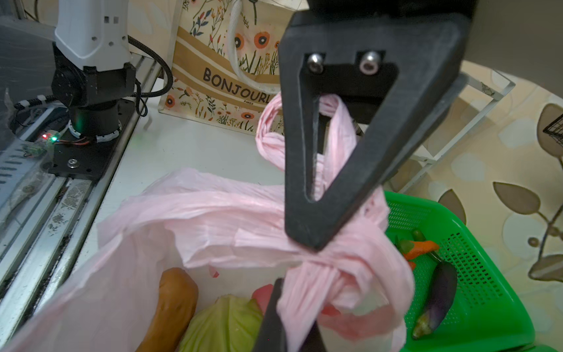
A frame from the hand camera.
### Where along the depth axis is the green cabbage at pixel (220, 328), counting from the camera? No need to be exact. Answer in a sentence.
Measured from the camera, the green cabbage at pixel (220, 328) is 23 cm away.

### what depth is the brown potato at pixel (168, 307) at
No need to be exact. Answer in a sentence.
The camera is separated from the brown potato at pixel (168, 307) by 24 cm.

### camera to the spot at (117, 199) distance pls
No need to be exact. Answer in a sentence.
The photo places the spot at (117, 199) at a depth of 35 cm.

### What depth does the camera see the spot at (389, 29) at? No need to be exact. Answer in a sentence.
The z-distance from the camera to the spot at (389, 29) is 7 cm.

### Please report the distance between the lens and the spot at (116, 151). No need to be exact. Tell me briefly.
The depth at the spot at (116, 151) is 40 cm.

